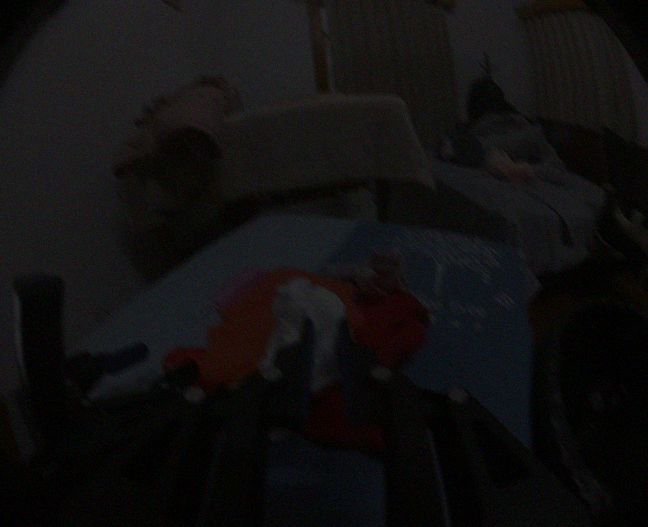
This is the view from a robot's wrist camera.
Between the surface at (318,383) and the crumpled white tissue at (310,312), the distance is 38 millimeters.
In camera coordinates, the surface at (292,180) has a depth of 730 millimeters.
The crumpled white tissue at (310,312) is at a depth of 131 millimeters.
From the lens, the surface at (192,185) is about 682 millimeters away.
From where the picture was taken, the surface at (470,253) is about 365 millimeters away.
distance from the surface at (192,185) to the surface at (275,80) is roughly 2190 millimeters
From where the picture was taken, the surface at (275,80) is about 2060 millimeters away.
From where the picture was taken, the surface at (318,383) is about 113 millimeters away.
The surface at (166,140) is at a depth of 543 millimeters.
